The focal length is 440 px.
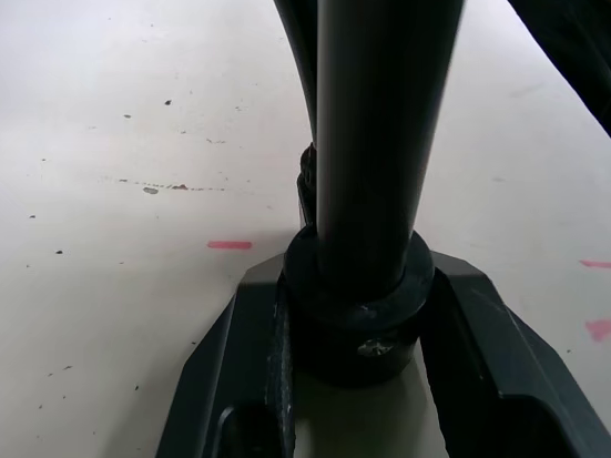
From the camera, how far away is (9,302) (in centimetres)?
9.7

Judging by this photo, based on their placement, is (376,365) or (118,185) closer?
(376,365)

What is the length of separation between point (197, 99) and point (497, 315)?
127mm

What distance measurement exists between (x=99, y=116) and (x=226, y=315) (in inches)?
4.14

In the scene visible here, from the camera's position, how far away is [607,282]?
0.114 meters

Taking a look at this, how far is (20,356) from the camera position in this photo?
0.089 m

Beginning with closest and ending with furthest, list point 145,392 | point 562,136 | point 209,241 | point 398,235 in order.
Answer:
1. point 398,235
2. point 145,392
3. point 209,241
4. point 562,136

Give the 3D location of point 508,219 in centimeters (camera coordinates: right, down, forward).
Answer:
(6.0, -0.3, 12.8)

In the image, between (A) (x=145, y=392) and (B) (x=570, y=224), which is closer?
(A) (x=145, y=392)

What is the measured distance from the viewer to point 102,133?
13.9cm

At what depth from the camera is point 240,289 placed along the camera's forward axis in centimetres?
7.5

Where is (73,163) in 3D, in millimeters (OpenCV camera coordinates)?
(-68, -19, 129)

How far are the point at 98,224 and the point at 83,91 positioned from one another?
0.068m

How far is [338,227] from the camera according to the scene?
65 mm

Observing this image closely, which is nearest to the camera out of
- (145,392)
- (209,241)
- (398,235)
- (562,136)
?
(398,235)

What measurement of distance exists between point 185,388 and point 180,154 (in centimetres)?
8.8

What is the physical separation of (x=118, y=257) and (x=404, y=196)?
0.248 ft

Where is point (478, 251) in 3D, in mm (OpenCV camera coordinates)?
(47, 6, 117)

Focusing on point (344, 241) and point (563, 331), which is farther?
point (563, 331)

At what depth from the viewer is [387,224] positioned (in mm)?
63

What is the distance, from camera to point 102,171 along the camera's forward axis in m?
0.127

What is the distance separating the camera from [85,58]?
17.0 centimetres
